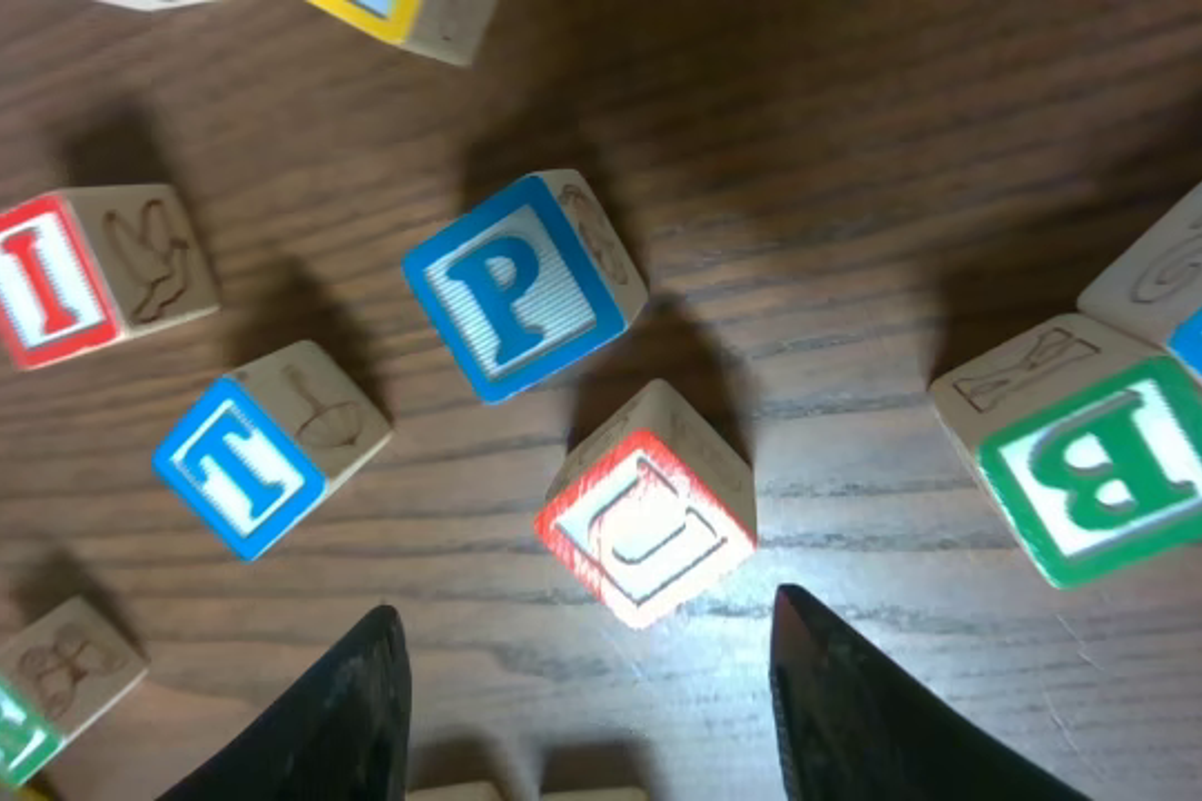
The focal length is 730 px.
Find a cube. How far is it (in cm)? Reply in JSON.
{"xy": [1080, 423], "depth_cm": 10.7}
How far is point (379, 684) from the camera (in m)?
0.084
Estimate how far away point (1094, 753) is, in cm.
15.5
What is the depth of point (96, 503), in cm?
19.5
